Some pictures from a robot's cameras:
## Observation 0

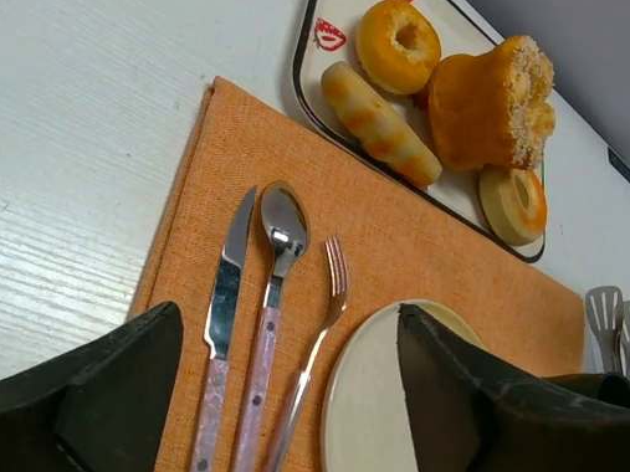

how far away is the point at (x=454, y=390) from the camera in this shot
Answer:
8.0 cm.
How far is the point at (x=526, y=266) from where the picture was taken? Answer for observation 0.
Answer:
50.1 cm.
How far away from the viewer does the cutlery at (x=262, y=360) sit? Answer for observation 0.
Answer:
29.4 cm.
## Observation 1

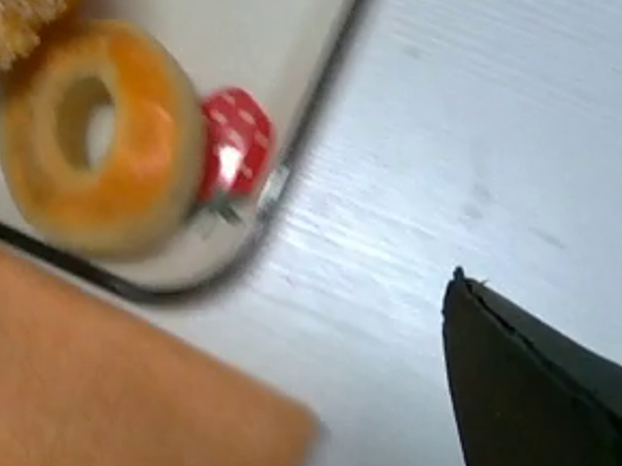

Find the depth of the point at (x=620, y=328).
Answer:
34.1 cm.
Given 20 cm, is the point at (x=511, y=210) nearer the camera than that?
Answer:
Nope.
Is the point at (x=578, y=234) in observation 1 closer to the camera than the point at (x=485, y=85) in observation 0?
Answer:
Yep.
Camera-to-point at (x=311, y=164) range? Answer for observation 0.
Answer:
37.0 cm.
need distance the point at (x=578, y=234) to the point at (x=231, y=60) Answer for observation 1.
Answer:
16.2 cm.
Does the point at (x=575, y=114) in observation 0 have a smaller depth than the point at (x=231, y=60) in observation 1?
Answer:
Nope.
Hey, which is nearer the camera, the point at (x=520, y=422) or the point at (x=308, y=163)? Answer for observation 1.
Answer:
The point at (x=520, y=422).
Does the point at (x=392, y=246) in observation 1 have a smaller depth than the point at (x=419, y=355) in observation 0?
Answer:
Nope.
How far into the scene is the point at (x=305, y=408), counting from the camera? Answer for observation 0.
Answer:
31.3 cm.
